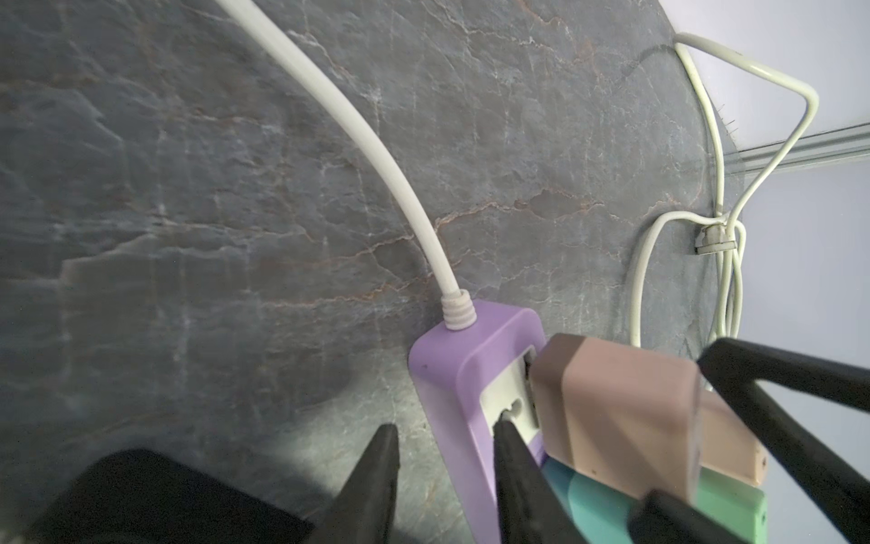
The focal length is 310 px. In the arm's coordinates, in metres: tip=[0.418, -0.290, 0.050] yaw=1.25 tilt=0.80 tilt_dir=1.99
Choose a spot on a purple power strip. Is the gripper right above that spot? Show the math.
Purple power strip: at (440, 376)
Where the gripper would land: (387, 407)
Gap right in the picture ≈ 0.009 m
Gap up in the picture ≈ 0.015 m
Picture right, in the arm's axes = (cos(yaw), sin(yaw)) = (cos(1.25), sin(1.25)) = (0.315, 0.949)
Picture up, in the arm's axes = (-sin(yaw), cos(yaw)) = (-0.949, 0.315)
Move = gap right · picture right + gap up · picture up = 0.009 · (0.315, 0.949) + 0.015 · (-0.949, 0.315) = (-0.011, 0.013) m
Target = tip + move = (0.418, -0.290) + (-0.011, 0.013) = (0.407, -0.277) m
Length of the move = √((-0.011)² + 0.013²) = 0.017 m
Lined up (within 0.02 m)? 0.017 < 0.02, so yes
